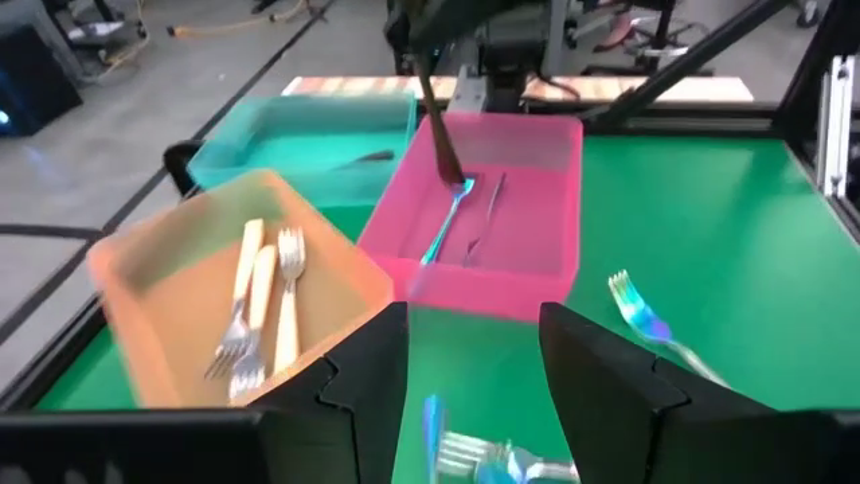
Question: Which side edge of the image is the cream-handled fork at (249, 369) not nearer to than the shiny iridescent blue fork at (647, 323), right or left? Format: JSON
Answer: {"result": "right"}

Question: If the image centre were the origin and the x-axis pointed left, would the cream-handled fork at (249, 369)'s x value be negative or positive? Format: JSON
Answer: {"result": "positive"}

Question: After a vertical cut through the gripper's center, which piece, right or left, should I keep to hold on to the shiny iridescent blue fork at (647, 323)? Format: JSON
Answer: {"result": "right"}

